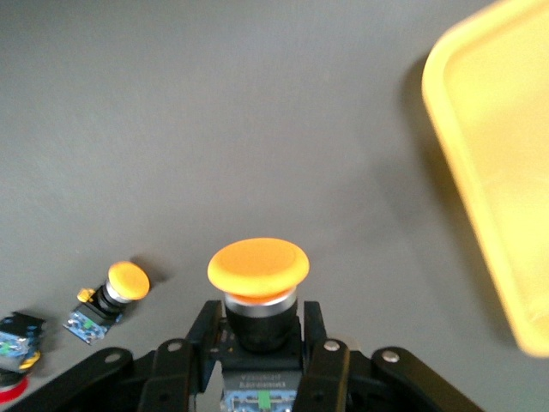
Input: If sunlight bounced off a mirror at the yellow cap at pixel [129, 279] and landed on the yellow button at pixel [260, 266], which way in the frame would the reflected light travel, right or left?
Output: Right.
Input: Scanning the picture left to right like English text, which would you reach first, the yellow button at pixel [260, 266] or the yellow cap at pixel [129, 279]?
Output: The yellow cap.
